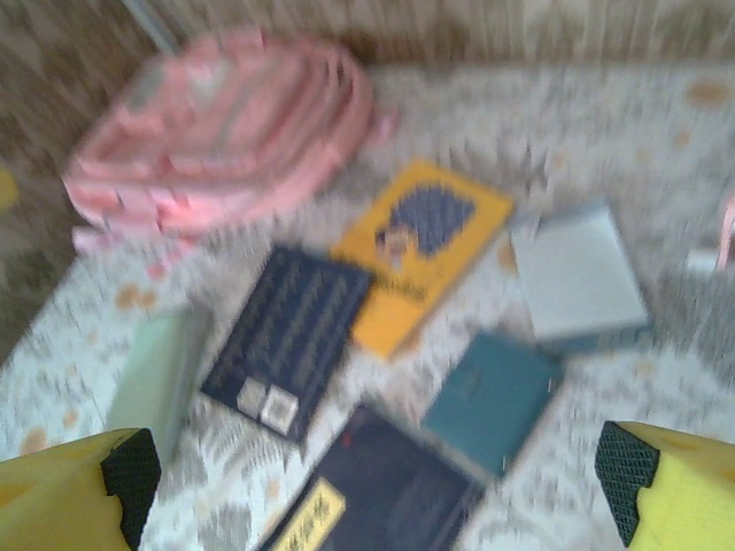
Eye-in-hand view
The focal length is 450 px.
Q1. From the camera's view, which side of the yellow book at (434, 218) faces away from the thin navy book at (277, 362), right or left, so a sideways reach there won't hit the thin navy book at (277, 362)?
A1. right

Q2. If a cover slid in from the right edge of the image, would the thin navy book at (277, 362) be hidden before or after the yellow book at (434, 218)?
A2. after

